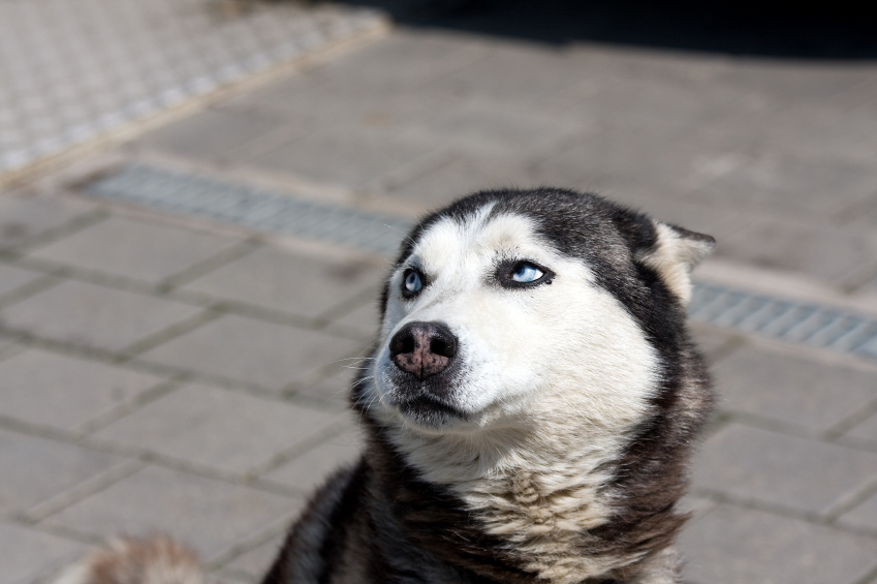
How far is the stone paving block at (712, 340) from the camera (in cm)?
530.1
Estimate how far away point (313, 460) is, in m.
4.55
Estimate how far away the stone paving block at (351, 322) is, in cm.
547.3
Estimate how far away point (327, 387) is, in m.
5.01
